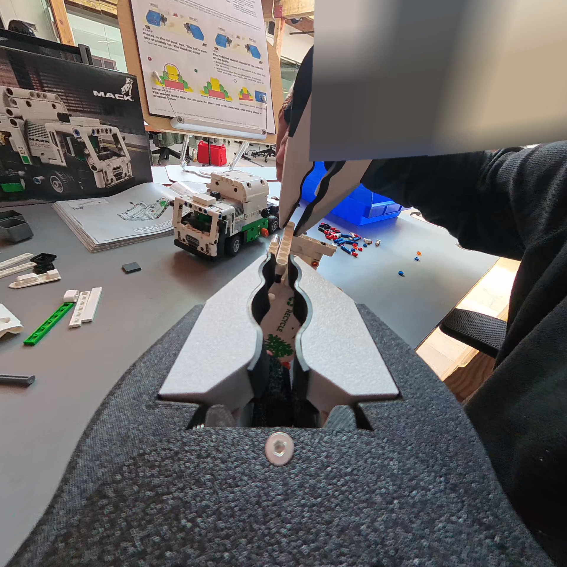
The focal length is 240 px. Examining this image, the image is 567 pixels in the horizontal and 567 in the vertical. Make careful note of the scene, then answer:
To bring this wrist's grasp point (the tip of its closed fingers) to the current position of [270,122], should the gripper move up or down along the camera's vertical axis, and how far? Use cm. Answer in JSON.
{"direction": "up", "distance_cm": 38.8}

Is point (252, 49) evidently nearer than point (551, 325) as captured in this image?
No

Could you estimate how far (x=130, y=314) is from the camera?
232 millimetres

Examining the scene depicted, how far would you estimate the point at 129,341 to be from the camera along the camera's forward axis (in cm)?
20.8

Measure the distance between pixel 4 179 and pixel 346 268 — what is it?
1.698 feet

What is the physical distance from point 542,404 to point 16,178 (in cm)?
64.1

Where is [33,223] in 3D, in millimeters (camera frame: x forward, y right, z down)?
(332, -350, -83)

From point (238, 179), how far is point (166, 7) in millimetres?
464

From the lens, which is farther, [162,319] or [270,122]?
[270,122]

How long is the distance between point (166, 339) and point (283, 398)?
5.36 inches

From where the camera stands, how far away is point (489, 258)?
1.634 feet

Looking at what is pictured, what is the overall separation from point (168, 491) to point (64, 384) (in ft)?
0.62

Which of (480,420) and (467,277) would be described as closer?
(480,420)

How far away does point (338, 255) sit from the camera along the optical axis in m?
0.40

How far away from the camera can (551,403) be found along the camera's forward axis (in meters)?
0.15

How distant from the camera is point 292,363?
0.660ft

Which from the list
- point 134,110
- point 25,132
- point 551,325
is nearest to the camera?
point 551,325

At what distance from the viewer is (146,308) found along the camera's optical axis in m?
0.24

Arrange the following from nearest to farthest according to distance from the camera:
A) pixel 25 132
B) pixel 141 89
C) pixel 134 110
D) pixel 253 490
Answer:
pixel 253 490 < pixel 25 132 < pixel 134 110 < pixel 141 89

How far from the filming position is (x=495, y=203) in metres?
0.29

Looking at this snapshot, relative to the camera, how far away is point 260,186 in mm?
339

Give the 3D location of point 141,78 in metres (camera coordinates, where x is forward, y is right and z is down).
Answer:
(0.460, -0.275, -0.397)

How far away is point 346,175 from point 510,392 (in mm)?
208

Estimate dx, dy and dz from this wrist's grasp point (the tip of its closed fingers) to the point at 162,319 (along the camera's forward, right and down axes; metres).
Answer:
(0.080, -0.118, 0.050)

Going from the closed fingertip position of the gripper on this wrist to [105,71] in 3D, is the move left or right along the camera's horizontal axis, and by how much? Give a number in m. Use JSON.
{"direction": "left", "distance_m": 0.271}

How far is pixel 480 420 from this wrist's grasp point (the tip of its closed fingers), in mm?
220

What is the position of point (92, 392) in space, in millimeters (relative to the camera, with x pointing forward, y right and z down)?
(170, -137, 78)
